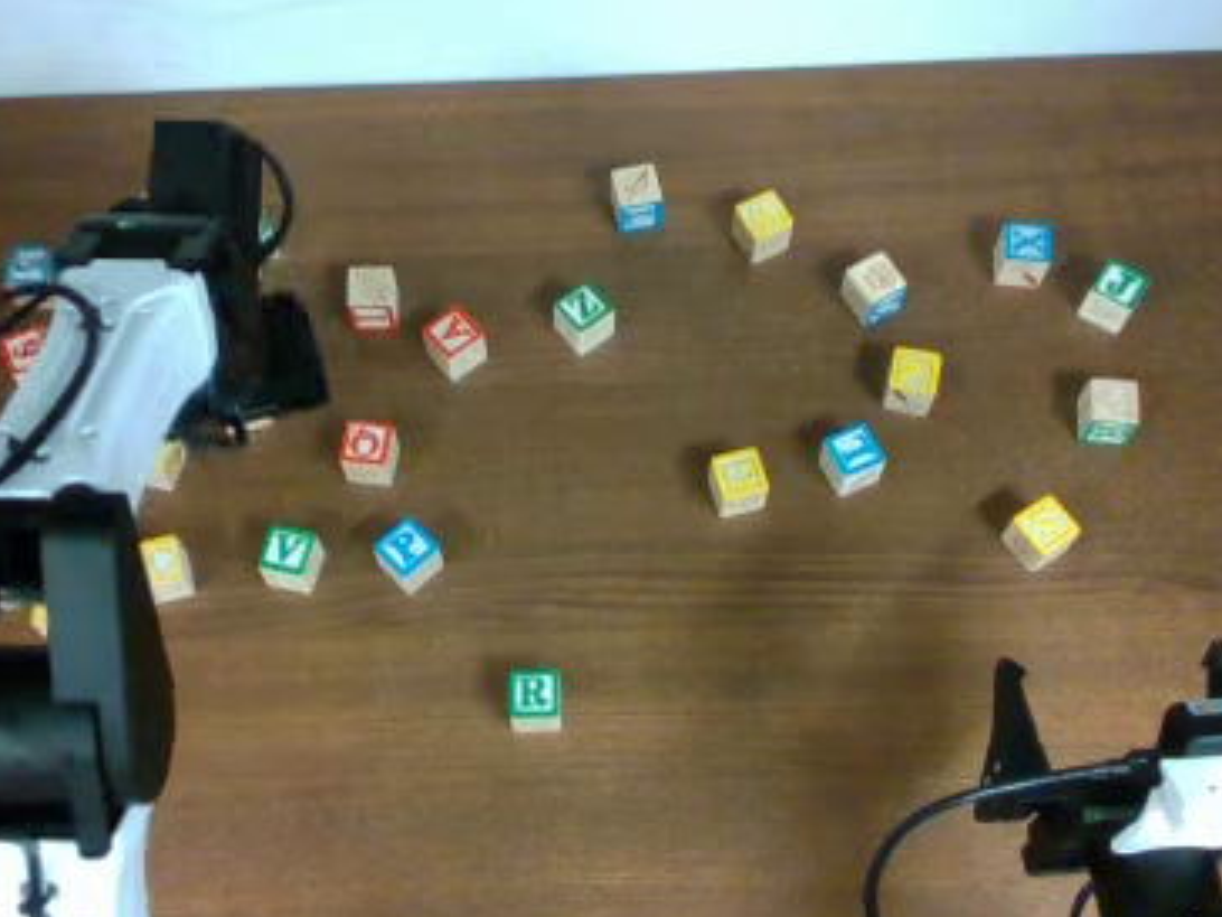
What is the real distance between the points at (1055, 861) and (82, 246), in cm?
54.5
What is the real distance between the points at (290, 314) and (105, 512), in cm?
38.0
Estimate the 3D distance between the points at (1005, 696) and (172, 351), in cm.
42.9
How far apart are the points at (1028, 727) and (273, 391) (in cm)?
46.4
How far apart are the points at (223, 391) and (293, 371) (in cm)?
5.6
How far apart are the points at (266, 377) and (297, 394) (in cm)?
2.0
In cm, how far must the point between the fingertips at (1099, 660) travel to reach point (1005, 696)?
5.8
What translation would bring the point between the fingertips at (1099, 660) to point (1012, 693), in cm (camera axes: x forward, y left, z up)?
-2.7, 5.2, -1.4
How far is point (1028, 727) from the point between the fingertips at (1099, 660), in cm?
7.1
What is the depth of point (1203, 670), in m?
0.766
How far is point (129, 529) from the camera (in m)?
0.560
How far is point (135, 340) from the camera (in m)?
0.650
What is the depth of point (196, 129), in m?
0.790
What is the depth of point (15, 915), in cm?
59.8
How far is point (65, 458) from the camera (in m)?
0.579
